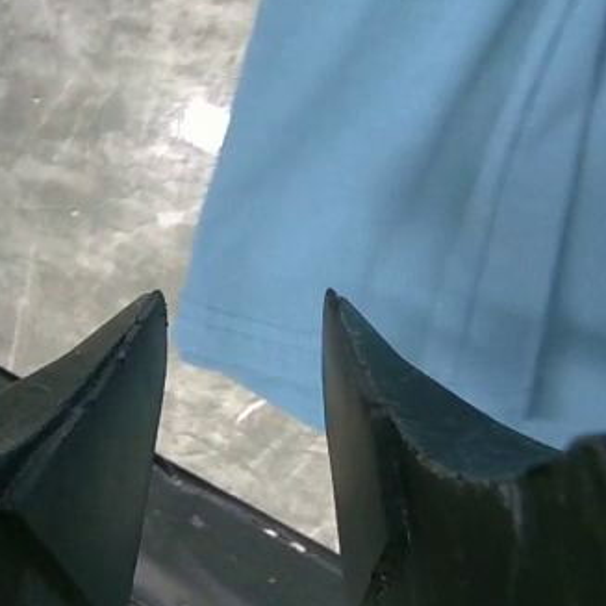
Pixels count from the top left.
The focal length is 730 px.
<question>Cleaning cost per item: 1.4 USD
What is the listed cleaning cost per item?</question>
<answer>1.4 USD</answer>
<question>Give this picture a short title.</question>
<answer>Gripper over cloth</answer>
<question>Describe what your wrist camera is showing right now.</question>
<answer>Two dark, pointed gripper fingers reach up from the bottom of the view. Beyond them, a piece of blue fabric with folds and a stitched hem lies on a mottled grey, slightly shiny surface. A black strip or edge crosses the lower part of the picture.</answer>
<question>In order to align with the black base rail near (215,599), should the arm translate left or right? Reply in plain English.</question>
<answer>Easy: left.</answer>
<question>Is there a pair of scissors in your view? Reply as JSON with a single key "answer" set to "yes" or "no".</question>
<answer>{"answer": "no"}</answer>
